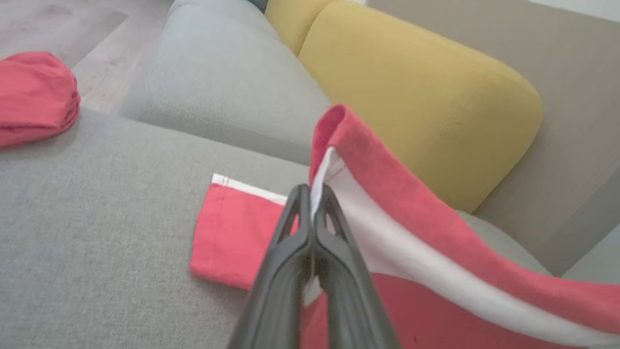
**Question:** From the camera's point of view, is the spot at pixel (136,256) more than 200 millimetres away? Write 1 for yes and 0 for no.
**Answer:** 1

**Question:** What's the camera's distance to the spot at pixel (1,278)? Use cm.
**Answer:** 18.9

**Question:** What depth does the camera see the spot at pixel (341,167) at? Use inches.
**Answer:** 4.2

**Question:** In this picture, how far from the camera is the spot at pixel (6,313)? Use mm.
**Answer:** 176

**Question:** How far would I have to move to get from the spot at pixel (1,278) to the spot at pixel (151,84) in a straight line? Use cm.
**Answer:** 48.4

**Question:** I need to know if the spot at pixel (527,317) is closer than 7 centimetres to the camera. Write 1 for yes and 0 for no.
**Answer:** 0

